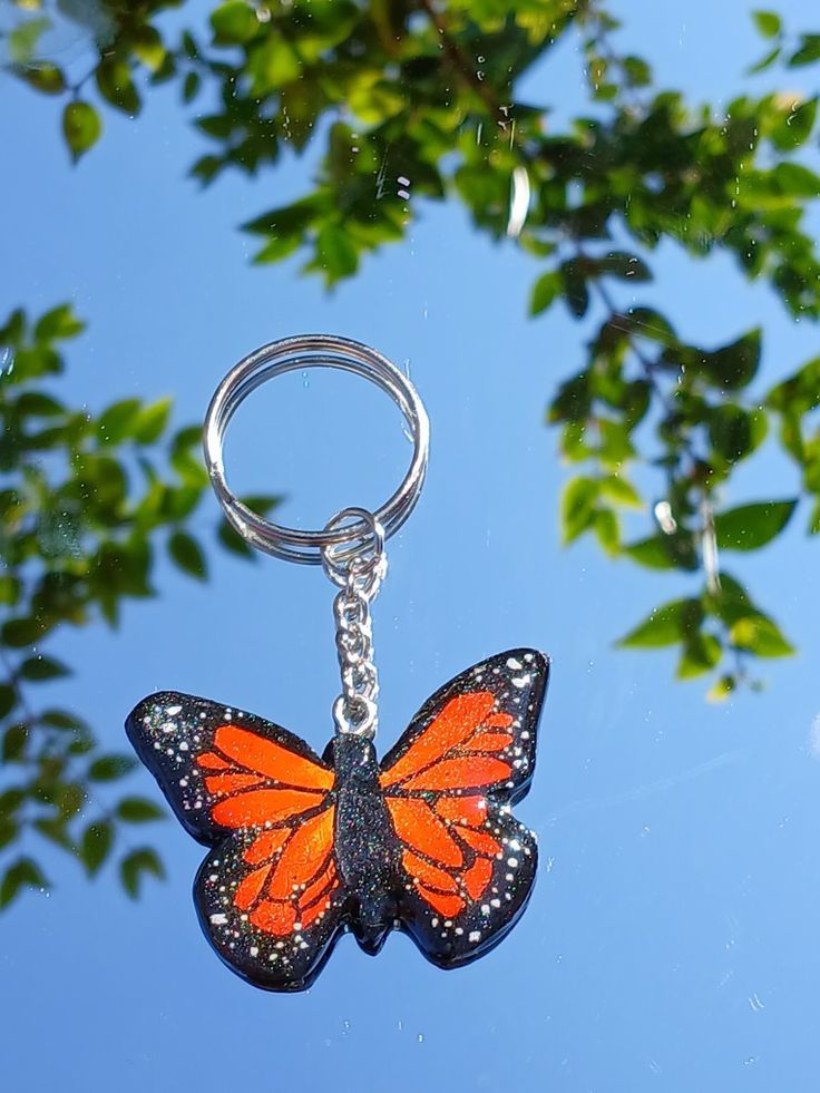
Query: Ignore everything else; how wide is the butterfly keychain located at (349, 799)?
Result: ~4.8 cm
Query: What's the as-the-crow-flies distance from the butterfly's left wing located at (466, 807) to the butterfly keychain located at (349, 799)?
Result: ~1.5 cm
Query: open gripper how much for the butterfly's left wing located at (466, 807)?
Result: ~1.9 cm
